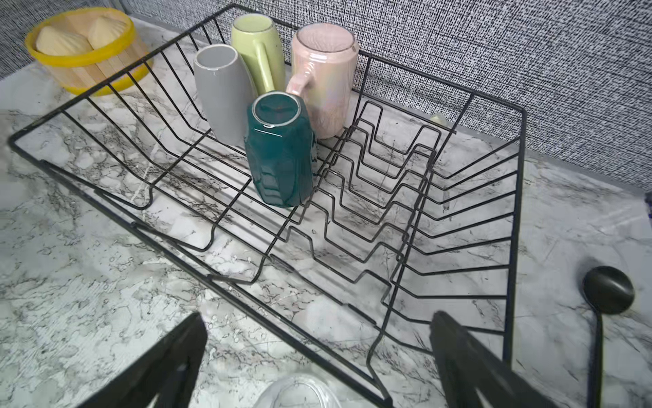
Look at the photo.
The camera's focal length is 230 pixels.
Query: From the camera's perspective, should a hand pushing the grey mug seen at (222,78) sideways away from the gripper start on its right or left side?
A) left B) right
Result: B
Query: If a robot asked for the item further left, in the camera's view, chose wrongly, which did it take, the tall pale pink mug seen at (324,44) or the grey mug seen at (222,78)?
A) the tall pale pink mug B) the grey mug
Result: A
